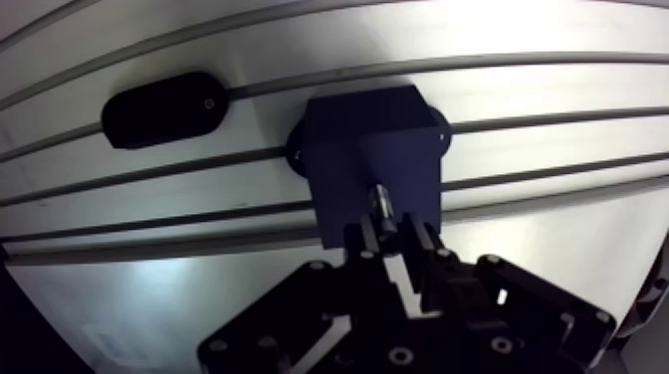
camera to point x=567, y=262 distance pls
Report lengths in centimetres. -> Roughly 32.5cm.
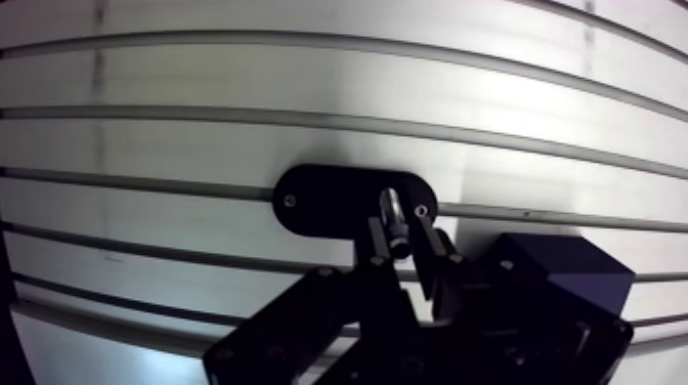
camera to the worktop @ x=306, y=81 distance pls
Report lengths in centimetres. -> Roughly 23.3cm.
